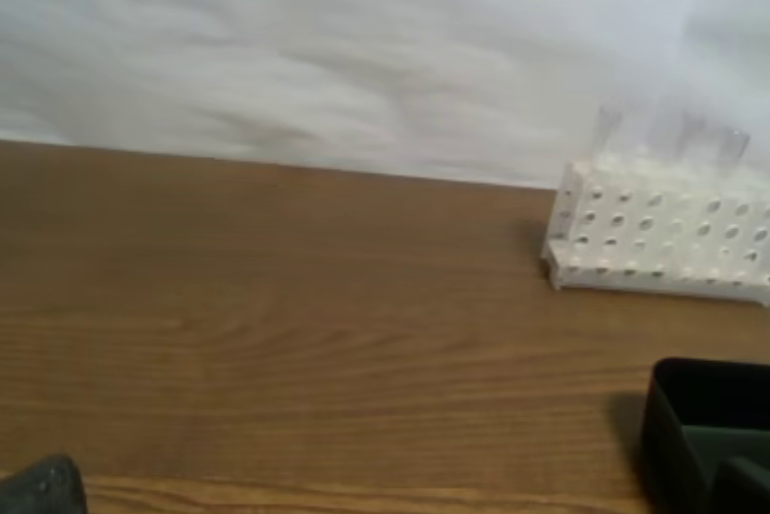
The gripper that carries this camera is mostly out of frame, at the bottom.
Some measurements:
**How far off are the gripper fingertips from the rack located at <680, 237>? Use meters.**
Roughly 0.44 m.

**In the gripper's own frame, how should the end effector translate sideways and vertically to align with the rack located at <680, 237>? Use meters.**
Right 0.19 m and down 0.12 m.

